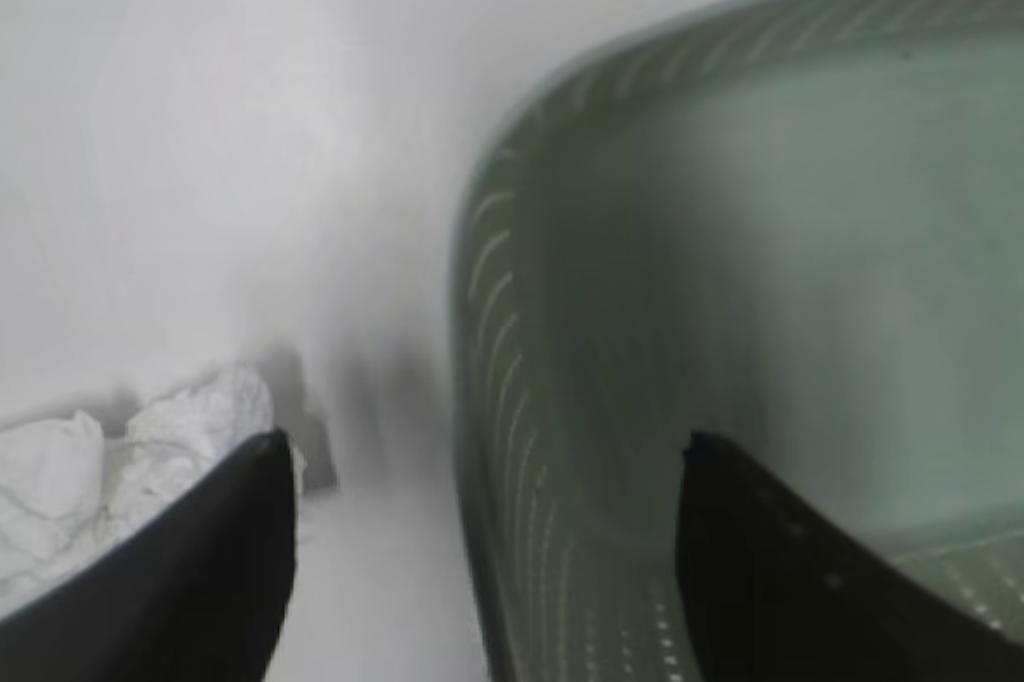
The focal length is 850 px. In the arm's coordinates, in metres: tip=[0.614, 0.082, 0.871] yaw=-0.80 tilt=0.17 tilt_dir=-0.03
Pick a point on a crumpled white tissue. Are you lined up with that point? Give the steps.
Crumpled white tissue: at (77, 479)
Going straight down, the gripper lands at: (437, 316)
Offset right in the picture ≈ -0.083 m
Offset up in the picture ≈ -0.032 m
Picture right, in the arm's axes = (cos(yaw), sin(yaw)) = (cos(-0.80), sin(-0.80)) = (0.697, -0.717)
Picture up, in the arm's axes = (-sin(yaw), cos(yaw)) = (0.717, 0.697)
Move = offset right * picture right + offset up * picture up = -0.083 * (0.697, -0.717) + (-0.032) * (0.717, 0.697) = (-0.081, 0.037) m
Target = tip + move = (0.614, 0.082) + (-0.081, 0.037) = (0.533, 0.119) m
Length of the move = sqrt((-0.081)^2 + 0.037^2) = 0.089 m
Lined up (within 0.02 m)? 0.089 >= 0.02, so no
